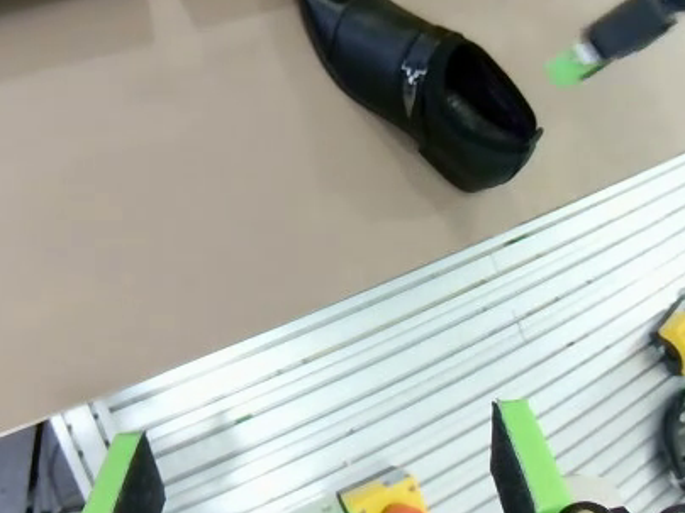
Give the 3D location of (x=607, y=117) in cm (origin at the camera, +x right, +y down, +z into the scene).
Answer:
(30.7, -16.0, 65.6)

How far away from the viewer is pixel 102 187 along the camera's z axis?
48.1cm

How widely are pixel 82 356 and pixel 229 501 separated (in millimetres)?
246

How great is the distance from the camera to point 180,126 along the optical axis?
20.06 inches

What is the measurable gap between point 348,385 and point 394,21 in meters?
0.377

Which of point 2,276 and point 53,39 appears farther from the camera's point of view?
point 53,39

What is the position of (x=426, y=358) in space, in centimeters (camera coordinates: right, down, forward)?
(9.6, 11.5, 68.9)

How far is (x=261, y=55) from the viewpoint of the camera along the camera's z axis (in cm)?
54.2

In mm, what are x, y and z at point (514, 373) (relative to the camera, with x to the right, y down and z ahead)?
(209, 141, 719)

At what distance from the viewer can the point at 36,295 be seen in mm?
451

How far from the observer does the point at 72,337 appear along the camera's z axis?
17.89 inches

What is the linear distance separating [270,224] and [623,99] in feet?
1.491

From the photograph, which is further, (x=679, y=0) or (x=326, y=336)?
(x=326, y=336)

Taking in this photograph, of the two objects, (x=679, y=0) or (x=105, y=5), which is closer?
(x=679, y=0)

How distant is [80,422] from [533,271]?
556 millimetres

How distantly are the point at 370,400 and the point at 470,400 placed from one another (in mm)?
124

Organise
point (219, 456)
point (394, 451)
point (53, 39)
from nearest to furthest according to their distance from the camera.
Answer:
1. point (53, 39)
2. point (219, 456)
3. point (394, 451)

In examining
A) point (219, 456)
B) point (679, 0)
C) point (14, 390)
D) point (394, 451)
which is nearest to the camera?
point (679, 0)

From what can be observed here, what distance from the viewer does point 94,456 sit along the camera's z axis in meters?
0.570

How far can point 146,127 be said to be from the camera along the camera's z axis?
1.641ft

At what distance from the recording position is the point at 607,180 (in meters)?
0.638

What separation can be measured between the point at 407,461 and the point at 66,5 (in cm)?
58.9

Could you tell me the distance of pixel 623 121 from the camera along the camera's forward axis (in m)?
0.662
